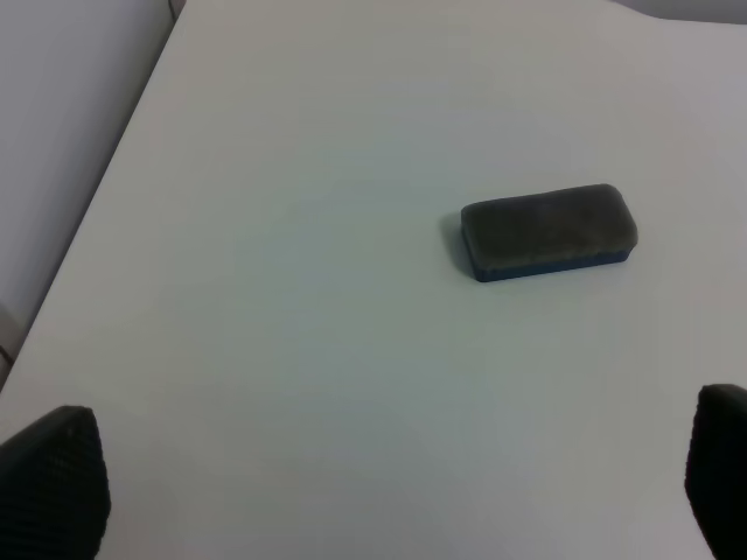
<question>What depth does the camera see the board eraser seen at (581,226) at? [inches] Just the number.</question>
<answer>19.0</answer>
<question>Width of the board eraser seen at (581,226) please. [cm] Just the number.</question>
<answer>5.7</answer>
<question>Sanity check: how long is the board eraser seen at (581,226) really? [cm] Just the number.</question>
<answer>11.6</answer>
